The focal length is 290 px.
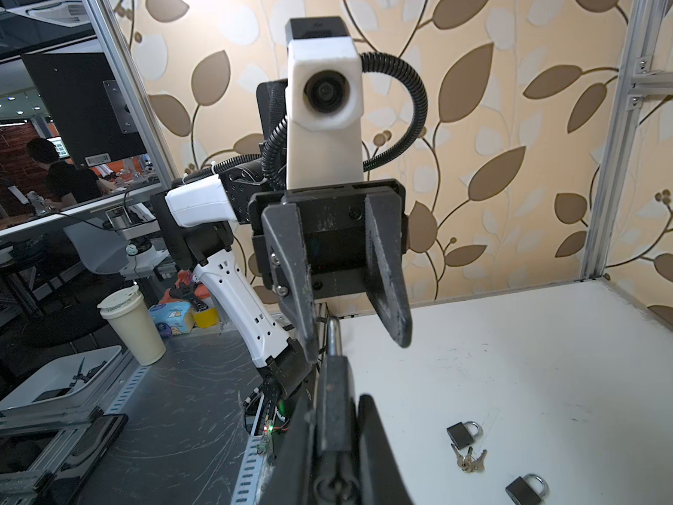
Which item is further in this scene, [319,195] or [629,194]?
[629,194]

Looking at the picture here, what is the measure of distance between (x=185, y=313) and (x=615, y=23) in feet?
3.93

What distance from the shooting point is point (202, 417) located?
23.82 inches

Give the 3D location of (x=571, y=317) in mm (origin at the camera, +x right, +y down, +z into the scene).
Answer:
(526, 136, 646)

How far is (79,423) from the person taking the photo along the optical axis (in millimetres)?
645

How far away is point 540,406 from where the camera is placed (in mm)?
498

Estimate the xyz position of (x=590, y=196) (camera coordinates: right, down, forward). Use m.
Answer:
(0.629, -0.131, 0.710)

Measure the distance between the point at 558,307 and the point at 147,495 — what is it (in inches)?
35.48

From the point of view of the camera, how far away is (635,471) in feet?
1.32

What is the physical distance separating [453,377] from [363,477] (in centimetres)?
59.1

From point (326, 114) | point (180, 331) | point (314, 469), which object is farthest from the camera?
point (180, 331)

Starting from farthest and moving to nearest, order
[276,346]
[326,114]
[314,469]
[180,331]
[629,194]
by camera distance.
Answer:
[180,331]
[629,194]
[276,346]
[326,114]
[314,469]

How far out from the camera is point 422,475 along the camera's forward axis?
44.7 cm

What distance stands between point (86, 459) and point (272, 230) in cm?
71.9

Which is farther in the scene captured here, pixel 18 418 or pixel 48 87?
pixel 18 418

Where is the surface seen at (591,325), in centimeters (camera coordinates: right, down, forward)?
(54.3, 14.6, 61.6)

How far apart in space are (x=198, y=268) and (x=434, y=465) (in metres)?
0.47

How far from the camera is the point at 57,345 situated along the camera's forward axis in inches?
49.84

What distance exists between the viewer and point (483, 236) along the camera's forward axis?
0.76 m

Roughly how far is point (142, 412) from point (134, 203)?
1.597 ft

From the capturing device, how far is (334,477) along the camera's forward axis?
2.66 inches

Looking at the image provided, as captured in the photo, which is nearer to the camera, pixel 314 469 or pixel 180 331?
pixel 314 469

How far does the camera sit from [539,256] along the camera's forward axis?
784 millimetres
